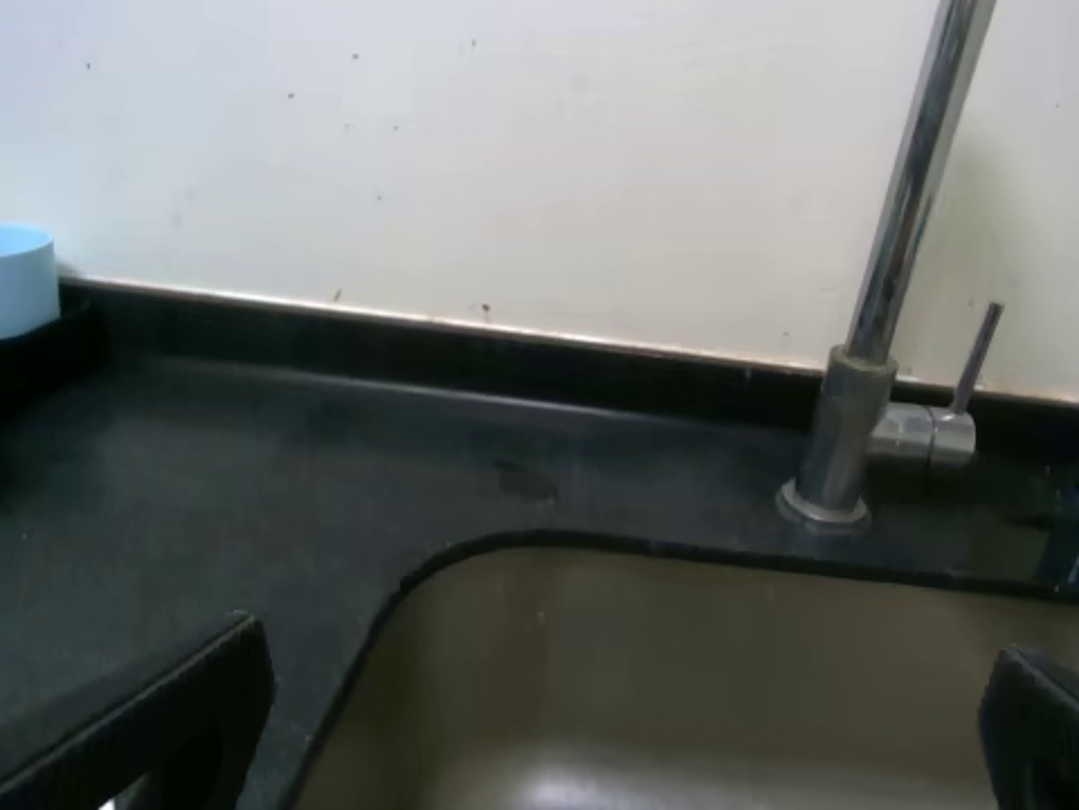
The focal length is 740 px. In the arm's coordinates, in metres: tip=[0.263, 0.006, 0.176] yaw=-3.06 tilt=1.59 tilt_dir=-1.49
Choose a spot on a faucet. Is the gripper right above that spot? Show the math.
Faucet: pixel (900, 268)
Going straight down, the gripper lands: below the image
Error right in the image ~ 0.136 m
Error up in the image ~ 0.292 m
Image right, in the arm's axes = (cos(yaw), sin(yaw)) = (cos(-3.06), sin(-3.06)) = (-0.997, -0.082)
Image up, in the arm's axes = (-sin(yaw), cos(yaw)) = (0.082, -0.997)
Move = error right * image right + error up * image up = 0.136 * (-0.997, -0.082) + 0.292 * (0.082, -0.997) = (-0.112, -0.302) m
New position = tip + move = (0.263, 0.006) + (-0.112, -0.302) = (0.151, -0.296) m
Distance to move = sqrt((-0.112)**2 + (-0.302)**2) = 0.322 m
Lined up (within 0.02 m)? 0.322 >= 0.02, so no
